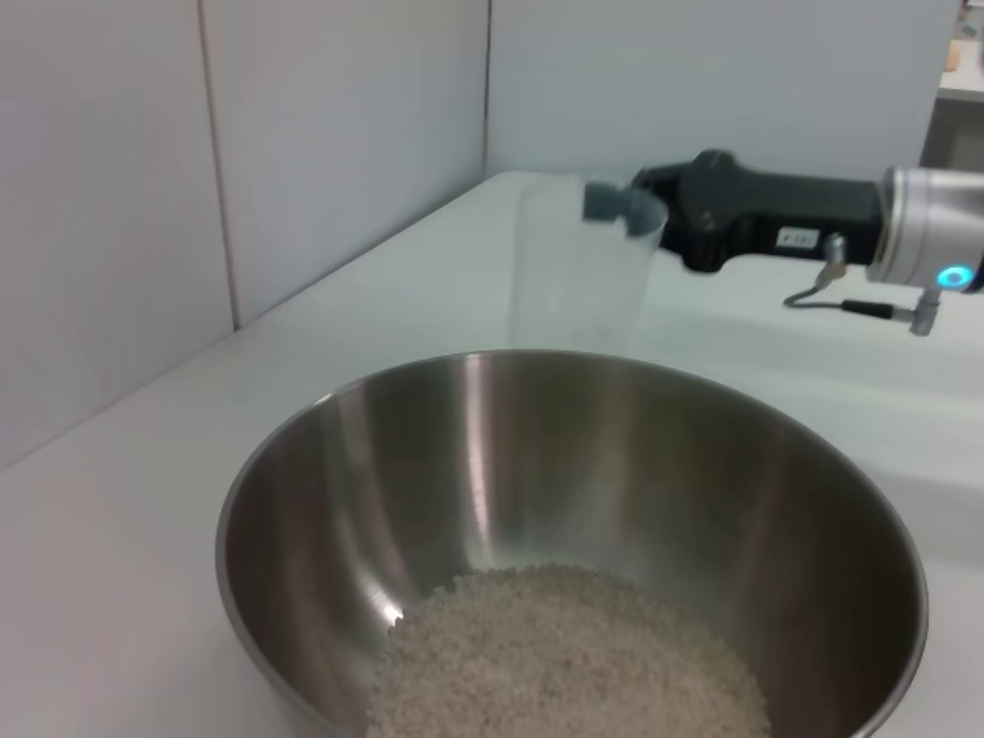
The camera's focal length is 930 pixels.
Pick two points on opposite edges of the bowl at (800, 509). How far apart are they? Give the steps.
True size ≈ 21.2 cm
Edges: (217, 544), (912, 544)
Size in the image = 912 - 217 = 695 px
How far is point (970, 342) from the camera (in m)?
0.610
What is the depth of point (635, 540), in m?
0.398
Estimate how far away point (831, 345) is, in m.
0.601
